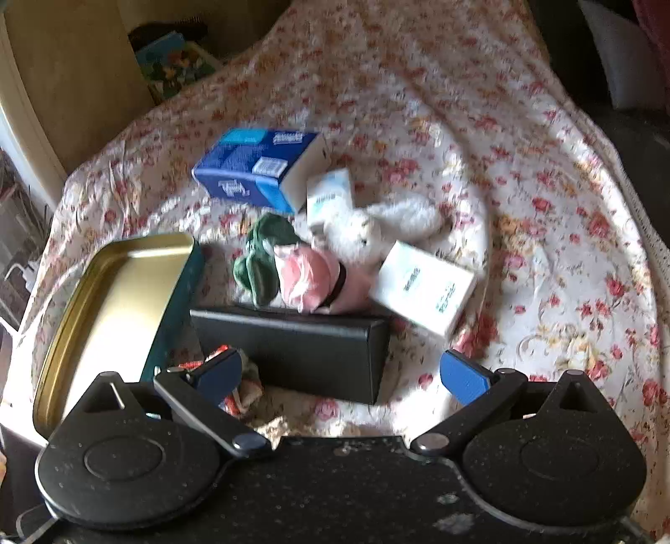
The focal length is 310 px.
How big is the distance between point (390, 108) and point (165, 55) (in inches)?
29.34

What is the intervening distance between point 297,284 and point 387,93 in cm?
45.5

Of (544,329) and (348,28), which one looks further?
(348,28)

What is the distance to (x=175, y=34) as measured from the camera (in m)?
0.67

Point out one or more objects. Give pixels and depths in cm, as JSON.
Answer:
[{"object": "green cloth", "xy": [264, 255], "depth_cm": 25.5}, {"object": "white plush toy", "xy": [377, 226], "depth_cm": 26.5}, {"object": "blue carton", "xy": [256, 168], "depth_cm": 32.3}, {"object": "white carton", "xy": [423, 289], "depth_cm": 23.0}, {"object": "pink cloth", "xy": [310, 276], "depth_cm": 22.2}]

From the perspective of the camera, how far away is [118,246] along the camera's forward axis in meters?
0.37

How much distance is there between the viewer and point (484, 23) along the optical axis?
0.53 m

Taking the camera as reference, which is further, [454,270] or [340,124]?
[340,124]

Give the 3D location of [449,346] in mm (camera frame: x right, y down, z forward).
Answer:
(80, 54, 222)

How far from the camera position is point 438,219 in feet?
0.93

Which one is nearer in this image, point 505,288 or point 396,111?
point 505,288

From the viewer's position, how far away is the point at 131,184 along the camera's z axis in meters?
0.41

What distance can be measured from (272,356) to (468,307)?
15.4cm

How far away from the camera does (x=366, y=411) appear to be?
21.9cm

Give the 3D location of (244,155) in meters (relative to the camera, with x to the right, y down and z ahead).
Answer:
(-0.118, -0.144, 0.343)

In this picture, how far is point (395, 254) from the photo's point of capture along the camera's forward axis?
0.827 feet

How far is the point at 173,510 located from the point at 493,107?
58.1 centimetres

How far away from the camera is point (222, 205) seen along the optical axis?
39.3 cm
